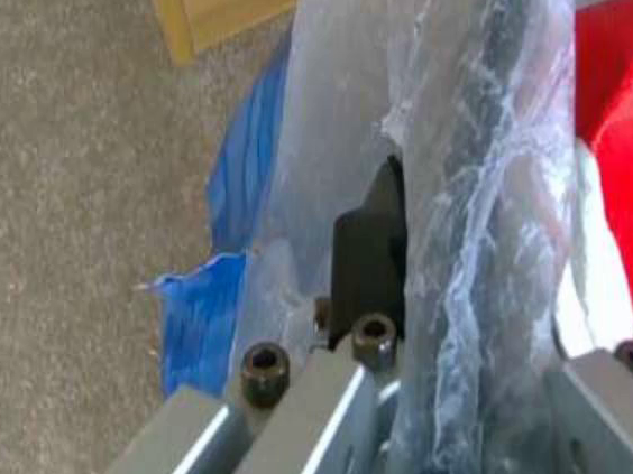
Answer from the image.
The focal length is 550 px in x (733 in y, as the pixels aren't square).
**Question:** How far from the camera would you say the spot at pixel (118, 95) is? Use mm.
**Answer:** 388

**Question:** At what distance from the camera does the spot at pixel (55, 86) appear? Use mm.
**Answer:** 384

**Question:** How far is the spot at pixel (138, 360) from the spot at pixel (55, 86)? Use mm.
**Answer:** 151

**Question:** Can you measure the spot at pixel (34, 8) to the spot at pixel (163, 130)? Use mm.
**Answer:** 110

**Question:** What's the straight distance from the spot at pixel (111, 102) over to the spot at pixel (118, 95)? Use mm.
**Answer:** 6

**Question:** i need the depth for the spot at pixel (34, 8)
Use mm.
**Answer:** 389

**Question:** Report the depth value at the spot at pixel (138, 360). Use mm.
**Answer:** 370

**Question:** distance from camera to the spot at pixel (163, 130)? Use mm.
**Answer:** 388

